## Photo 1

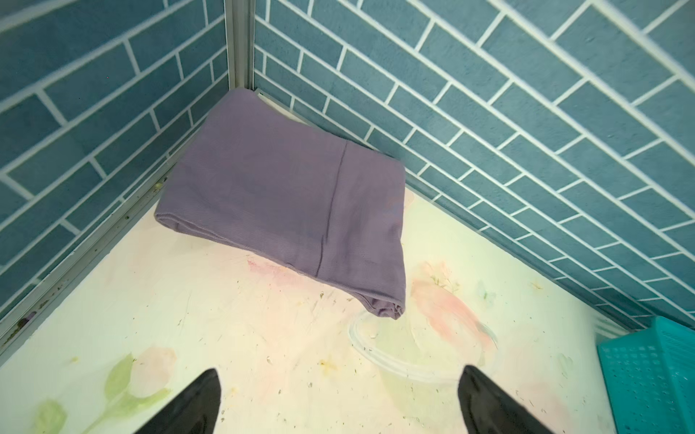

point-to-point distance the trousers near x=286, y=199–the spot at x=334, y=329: 18.3 centimetres.
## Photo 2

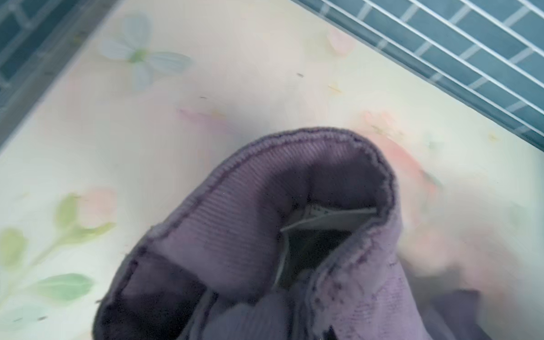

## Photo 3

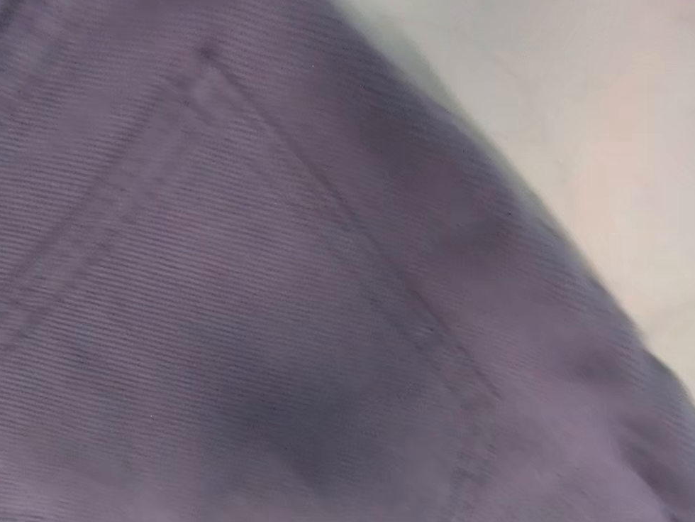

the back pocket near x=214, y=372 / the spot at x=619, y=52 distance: 14.9 centimetres.
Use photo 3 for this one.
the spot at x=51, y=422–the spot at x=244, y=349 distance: 5.4 centimetres.
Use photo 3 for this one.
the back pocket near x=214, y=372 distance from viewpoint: 12.3 centimetres.
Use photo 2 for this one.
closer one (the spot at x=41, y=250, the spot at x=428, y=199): The spot at x=41, y=250.
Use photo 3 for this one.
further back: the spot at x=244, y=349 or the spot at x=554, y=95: The spot at x=554, y=95.
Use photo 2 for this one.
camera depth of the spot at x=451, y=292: 43.6 centimetres.
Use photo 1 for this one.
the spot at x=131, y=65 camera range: 26.8 centimetres.
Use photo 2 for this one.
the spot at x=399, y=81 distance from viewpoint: 52.4 centimetres.
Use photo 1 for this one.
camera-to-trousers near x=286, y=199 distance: 35.2 centimetres.
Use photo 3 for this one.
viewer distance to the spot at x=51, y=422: 10.8 centimetres.
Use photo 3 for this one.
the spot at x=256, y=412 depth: 12.7 centimetres.
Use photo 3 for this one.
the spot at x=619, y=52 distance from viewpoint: 17.0 centimetres.
